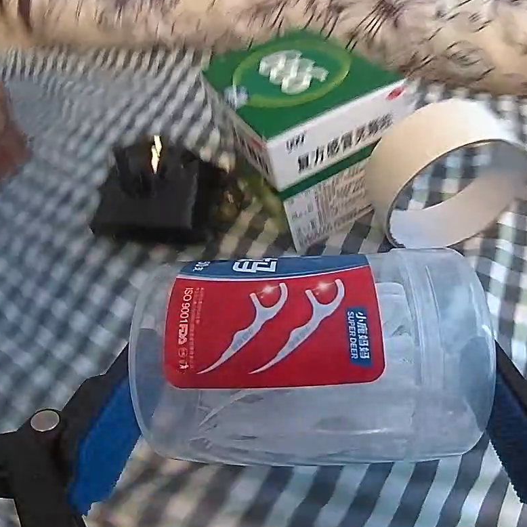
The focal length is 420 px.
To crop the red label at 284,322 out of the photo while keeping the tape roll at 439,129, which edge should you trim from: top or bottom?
bottom

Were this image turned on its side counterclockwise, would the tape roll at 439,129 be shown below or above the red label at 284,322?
above

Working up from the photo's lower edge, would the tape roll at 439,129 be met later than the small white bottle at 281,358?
yes

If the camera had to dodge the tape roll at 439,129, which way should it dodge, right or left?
left

